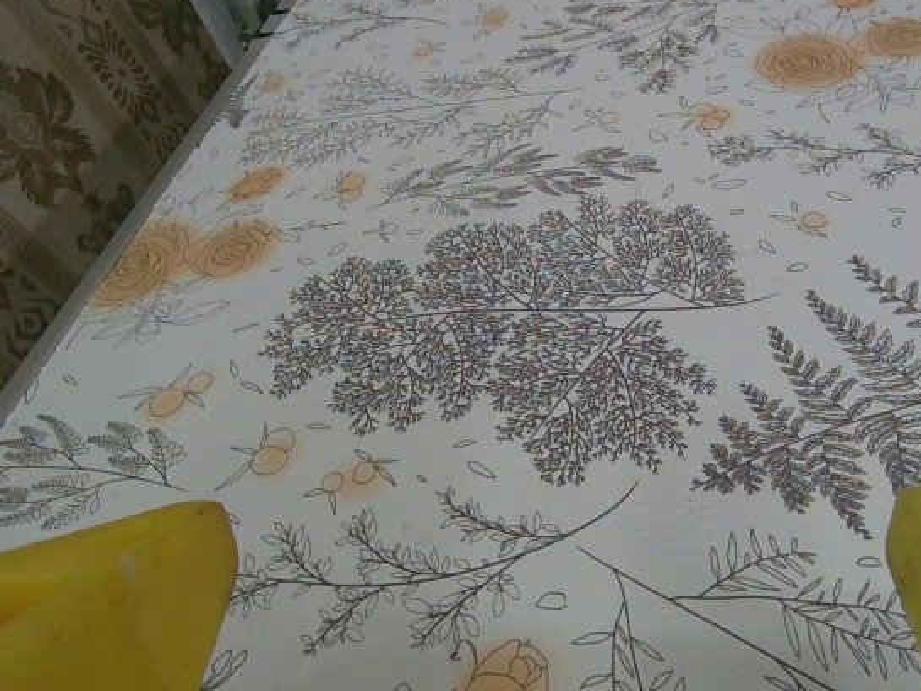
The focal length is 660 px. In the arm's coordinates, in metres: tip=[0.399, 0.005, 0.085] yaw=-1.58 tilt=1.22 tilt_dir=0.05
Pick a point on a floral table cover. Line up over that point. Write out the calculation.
Floral table cover: pixel (558, 306)
Spot straight below the gripper: (606, 658)
Offset right in the picture ≈ -0.008 m
Offset up in the picture ≈ 0.099 m
Picture right, in the arm's axes = (cos(yaw), sin(yaw)) = (cos(-1.58), sin(-1.58)) = (-0.009, -1.000)
Picture up, in the arm's axes = (-sin(yaw), cos(yaw)) = (1.000, -0.009)
Move = offset right * picture right + offset up * picture up = -0.008 * (-0.009, -1.000) + 0.099 * (1.000, -0.009) = (0.099, 0.007) m
Goal = tip + move = (0.399, 0.005) + (0.099, 0.007) = (0.498, 0.012) m
Distance to move = sqrt(0.099^2 + 0.007^2) = 0.099 m
Lined up before the move (within 0.02 m)? 0.099 >= 0.02, so no
